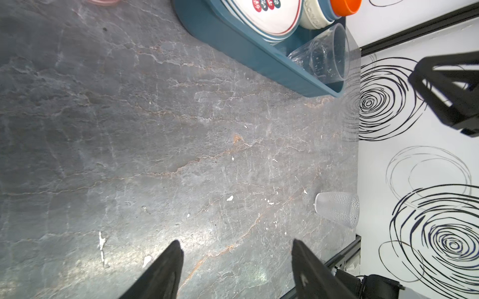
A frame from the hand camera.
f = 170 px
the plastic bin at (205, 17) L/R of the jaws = left
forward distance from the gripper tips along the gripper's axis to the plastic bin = 13.4cm
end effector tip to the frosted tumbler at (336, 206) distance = 36.3cm
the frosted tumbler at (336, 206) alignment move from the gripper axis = right 22.5cm and down 18.0cm
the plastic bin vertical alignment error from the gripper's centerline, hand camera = up 12.4cm
